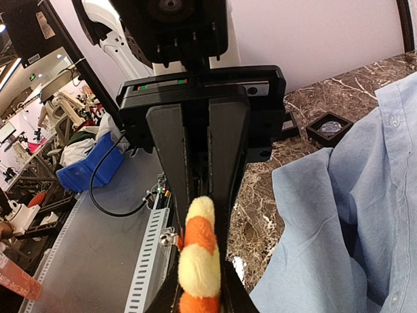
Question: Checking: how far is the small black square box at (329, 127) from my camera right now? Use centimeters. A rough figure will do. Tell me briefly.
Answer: It's 37 cm away.

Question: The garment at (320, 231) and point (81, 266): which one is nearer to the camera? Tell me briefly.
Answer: That would be the garment at (320, 231).

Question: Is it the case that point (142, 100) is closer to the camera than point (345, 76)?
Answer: yes

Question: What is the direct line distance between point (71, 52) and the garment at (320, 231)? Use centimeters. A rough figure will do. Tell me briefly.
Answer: It comes to 76 cm.

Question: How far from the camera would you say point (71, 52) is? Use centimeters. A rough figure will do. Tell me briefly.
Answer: Around 56 cm.

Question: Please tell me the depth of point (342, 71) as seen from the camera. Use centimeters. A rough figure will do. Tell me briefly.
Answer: It's about 54 cm away.

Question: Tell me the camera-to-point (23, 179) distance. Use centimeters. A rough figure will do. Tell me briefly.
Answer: Estimated at 256 cm.

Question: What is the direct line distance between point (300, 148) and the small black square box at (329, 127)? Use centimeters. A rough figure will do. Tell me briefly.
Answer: Straight line: 7 cm.

